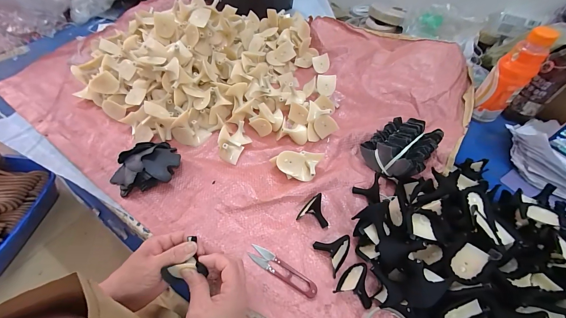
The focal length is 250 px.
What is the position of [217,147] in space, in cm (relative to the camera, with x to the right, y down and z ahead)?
(-13.7, -2.5, 53.2)

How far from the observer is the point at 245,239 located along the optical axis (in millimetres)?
418

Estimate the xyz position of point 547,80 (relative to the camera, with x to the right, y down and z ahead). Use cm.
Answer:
(51.7, -15.4, 49.7)

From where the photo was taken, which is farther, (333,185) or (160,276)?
(333,185)

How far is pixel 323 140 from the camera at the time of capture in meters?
0.53

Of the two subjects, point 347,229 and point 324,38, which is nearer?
point 347,229

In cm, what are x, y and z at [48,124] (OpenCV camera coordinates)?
(-51.9, -7.7, 56.3)

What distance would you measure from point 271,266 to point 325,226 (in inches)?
4.32

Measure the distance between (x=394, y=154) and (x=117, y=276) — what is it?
0.43 metres

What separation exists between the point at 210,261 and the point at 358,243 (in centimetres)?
23.2

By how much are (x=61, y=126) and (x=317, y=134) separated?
55.7 centimetres

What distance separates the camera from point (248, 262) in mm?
399

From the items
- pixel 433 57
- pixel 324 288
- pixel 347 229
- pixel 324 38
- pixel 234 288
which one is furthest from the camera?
pixel 324 38

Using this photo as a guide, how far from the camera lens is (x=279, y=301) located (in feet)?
1.18

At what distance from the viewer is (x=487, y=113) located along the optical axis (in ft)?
1.84

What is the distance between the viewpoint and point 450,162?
0.47 metres

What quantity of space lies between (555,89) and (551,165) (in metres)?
0.16

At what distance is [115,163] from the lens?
1.677ft

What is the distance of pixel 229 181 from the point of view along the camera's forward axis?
18.42 inches

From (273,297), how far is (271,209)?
13.8cm

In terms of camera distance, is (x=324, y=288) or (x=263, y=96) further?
(x=263, y=96)

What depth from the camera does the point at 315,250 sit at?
0.41m

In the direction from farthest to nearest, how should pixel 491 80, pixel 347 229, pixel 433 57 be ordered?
pixel 433 57 → pixel 491 80 → pixel 347 229
